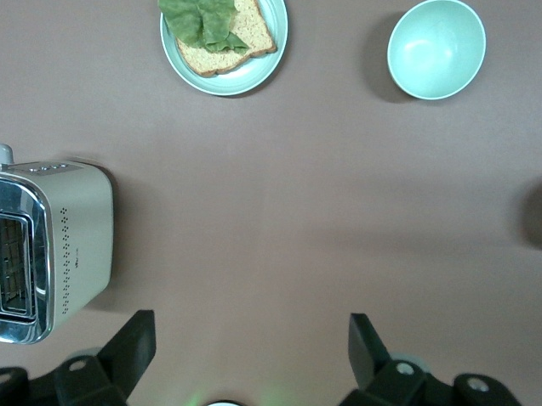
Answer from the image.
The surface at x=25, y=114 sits 58.7 cm from the camera.
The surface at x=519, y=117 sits 53.0 cm from the camera.
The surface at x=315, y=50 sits 53.2 cm from the camera.
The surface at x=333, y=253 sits 59.9 cm from the camera.
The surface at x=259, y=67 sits 53.3 cm from the camera.
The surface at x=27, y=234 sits 44.0 cm from the camera.
